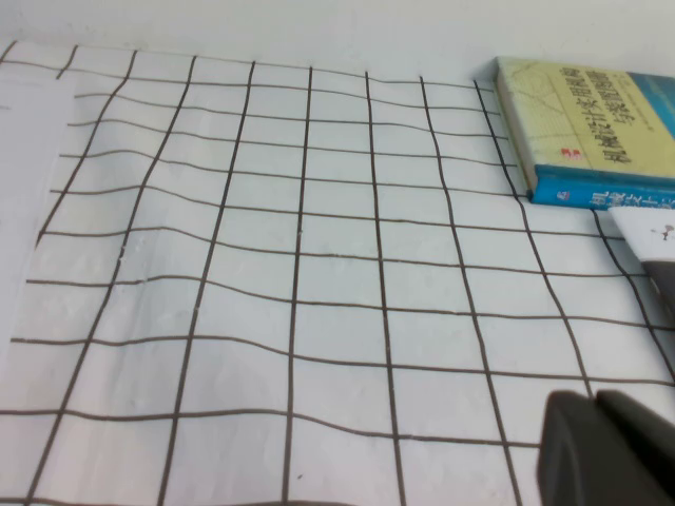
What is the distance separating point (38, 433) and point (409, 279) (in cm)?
19.8

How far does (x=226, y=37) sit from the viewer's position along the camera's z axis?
531 mm

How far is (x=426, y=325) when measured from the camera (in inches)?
13.13

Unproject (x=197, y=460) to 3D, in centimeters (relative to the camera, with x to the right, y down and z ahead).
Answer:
(-5.5, 7.8, 25.9)

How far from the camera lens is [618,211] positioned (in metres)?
0.419

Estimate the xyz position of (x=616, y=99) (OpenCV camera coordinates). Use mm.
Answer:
(220, -131, 507)

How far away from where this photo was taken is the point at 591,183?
41.8 cm

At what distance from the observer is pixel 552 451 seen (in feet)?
0.362

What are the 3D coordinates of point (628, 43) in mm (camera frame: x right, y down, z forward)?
(247, -189, 546)

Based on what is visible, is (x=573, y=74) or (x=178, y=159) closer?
(x=178, y=159)

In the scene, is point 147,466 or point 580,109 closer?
point 147,466

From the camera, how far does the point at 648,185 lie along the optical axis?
1.385 feet

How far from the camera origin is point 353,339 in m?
0.319

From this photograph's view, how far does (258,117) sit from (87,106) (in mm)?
120

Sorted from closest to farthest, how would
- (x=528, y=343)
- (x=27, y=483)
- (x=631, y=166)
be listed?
(x=27, y=483)
(x=528, y=343)
(x=631, y=166)

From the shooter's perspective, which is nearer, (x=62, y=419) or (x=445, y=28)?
(x=62, y=419)

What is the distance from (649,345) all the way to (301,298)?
7.33 inches

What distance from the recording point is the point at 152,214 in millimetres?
369

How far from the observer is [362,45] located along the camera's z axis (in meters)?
0.539

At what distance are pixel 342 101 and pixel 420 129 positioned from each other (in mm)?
67

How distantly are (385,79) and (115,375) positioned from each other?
1.168ft

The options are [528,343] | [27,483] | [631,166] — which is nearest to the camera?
[27,483]

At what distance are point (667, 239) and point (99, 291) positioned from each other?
0.333 metres
